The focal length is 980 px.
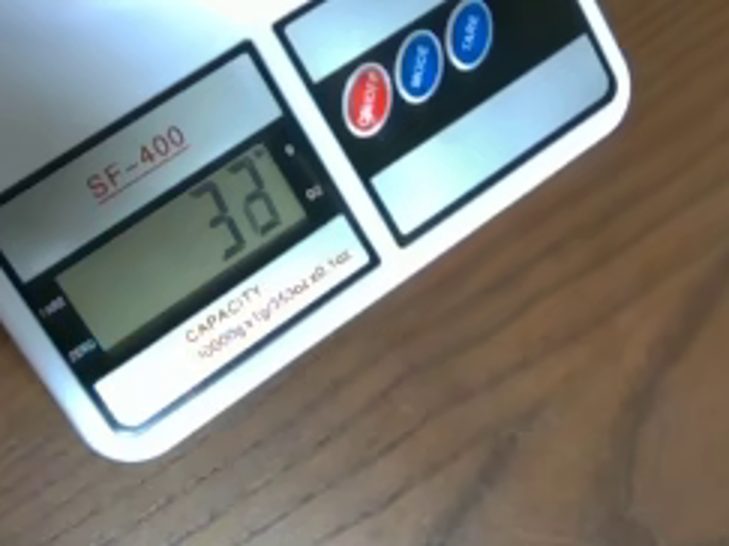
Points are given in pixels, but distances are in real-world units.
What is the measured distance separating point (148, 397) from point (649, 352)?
128mm

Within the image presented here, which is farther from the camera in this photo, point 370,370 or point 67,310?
point 370,370

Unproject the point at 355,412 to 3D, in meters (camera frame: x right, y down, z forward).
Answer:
(-0.003, 0.032, 0.224)

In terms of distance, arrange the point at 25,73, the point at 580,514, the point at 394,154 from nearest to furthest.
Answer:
the point at 25,73, the point at 394,154, the point at 580,514

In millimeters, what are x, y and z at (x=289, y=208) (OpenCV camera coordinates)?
(-16, -13, 203)

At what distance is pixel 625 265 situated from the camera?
0.251m

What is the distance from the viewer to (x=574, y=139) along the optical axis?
0.230 metres

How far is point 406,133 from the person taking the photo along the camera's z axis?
0.213m

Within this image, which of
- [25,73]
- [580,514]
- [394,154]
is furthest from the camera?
[580,514]

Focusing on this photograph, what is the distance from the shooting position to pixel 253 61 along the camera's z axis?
0.199 metres

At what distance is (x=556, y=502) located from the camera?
0.239m

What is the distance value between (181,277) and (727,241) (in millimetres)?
145

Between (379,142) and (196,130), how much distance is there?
0.132ft

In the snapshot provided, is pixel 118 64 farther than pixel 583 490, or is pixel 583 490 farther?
pixel 583 490

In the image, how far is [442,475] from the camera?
0.754 feet

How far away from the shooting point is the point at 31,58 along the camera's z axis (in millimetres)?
182

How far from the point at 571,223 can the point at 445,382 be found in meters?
0.051

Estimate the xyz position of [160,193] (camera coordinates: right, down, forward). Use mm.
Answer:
(-41, -16, 191)

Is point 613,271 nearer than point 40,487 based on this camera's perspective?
No

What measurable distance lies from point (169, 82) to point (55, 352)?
58mm

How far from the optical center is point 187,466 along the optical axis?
0.209 meters

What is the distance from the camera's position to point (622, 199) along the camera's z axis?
0.826 ft

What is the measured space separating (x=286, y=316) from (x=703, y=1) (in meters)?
0.143
